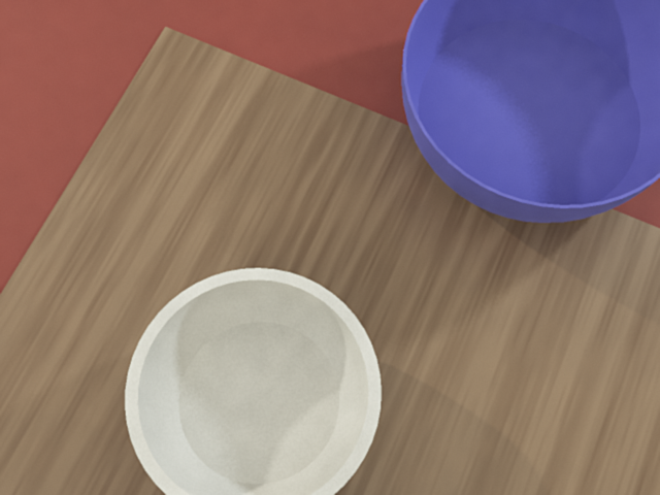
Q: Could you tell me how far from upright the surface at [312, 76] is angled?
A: 90°
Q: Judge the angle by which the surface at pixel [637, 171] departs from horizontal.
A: 65°
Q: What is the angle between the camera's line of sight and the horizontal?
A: 71°
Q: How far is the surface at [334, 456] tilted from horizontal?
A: 57°
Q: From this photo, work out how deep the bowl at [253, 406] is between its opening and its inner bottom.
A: 1 inch
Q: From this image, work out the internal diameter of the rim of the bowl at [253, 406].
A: 3 inches
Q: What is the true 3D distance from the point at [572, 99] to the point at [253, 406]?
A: 7 inches
